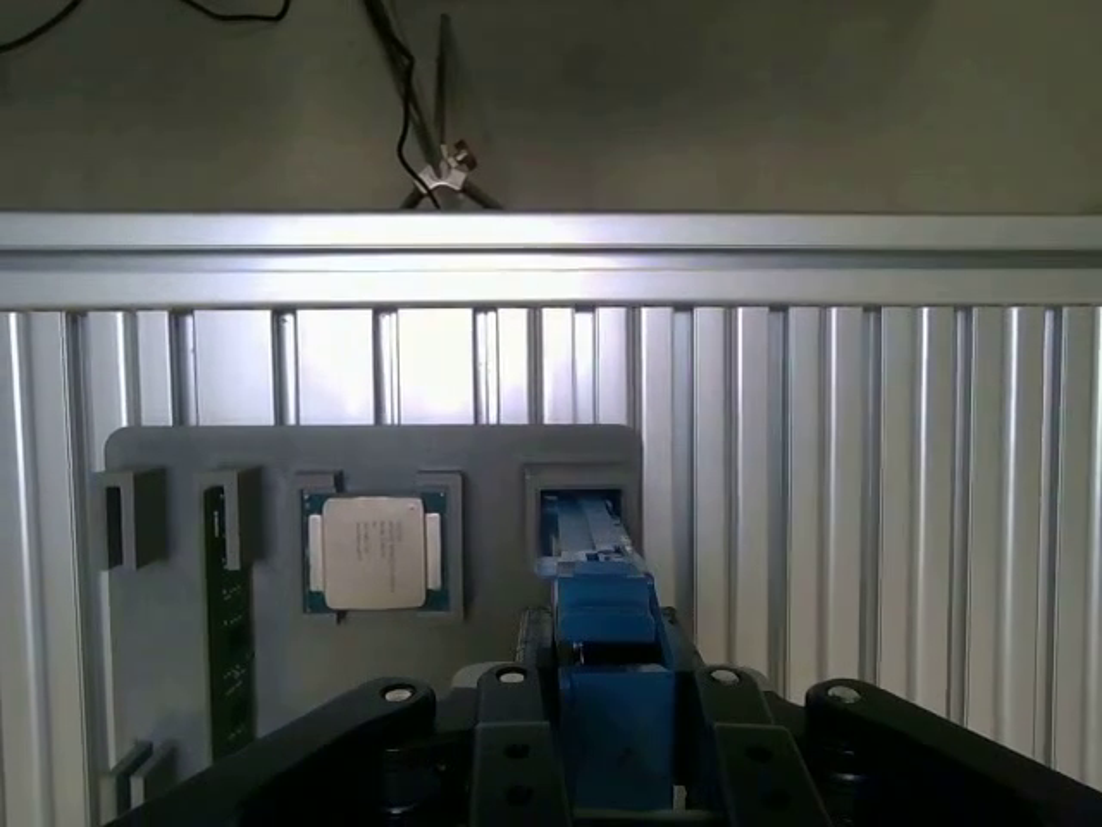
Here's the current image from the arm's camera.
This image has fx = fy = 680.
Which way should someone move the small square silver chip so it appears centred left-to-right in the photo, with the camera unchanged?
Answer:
right
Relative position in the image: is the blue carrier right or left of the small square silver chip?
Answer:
right
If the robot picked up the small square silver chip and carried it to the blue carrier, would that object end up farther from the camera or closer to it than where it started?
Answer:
closer
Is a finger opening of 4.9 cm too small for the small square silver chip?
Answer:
no
